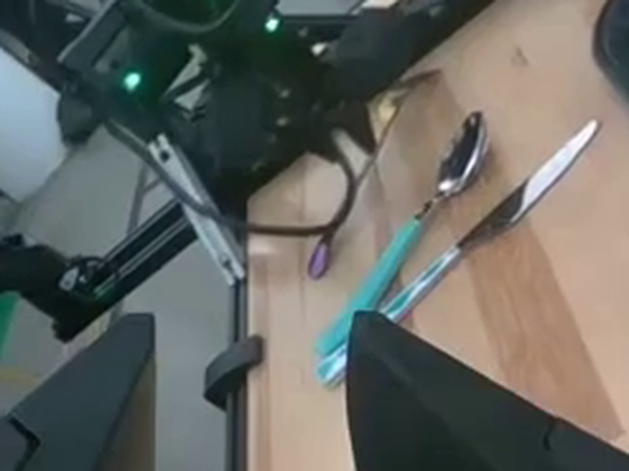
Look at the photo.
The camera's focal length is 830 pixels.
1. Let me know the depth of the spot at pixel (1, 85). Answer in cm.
426.0 cm.
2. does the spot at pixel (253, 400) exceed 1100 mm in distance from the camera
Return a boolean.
False
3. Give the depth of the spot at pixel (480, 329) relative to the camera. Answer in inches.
19.2 in.
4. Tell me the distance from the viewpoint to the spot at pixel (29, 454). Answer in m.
0.065 m.
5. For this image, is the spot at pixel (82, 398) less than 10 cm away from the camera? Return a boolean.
True
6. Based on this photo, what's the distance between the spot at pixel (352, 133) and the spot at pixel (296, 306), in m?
0.146 m.
